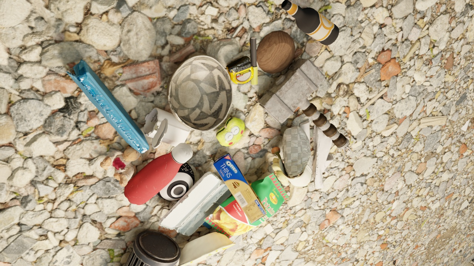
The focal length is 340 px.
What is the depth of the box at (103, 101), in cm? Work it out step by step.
Opposite edges: (74, 65), (146, 150)
True span: about 25.0 cm
Span in pixels = sqrt((146 - 74)^2 + (150 - 65)^2) = 111 px
Depth = focal length * true span / span in pixels = 340 * 25.0 / 111 = 76.6 cm
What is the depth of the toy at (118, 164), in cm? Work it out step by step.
Opposite edges: (131, 147), (108, 175)
True span: about 9.0 cm
Span in pixels = sqrt((131 - 108)^2 + (175 - 147)^2) = 36 px
Depth = focal length * true span / span in pixels = 340 * 9.0 / 36 = 85.0 cm
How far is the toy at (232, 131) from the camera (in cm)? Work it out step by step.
Opposite edges: (242, 120), (221, 145)
True span: about 9.3 cm
Span in pixels = sqrt((242 - 221)^2 + (145 - 120)^2) = 33 px
Depth = focal length * true span / span in pixels = 340 * 9.3 / 33 = 95.8 cm
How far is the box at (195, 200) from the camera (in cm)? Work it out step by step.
Opposite edges: (220, 178), (170, 229)
True span: about 21.0 cm
Span in pixels = sqrt((220 - 170)^2 + (229 - 178)^2) = 71 px
Depth = focal length * true span / span in pixels = 340 * 21.0 / 71 = 100.6 cm
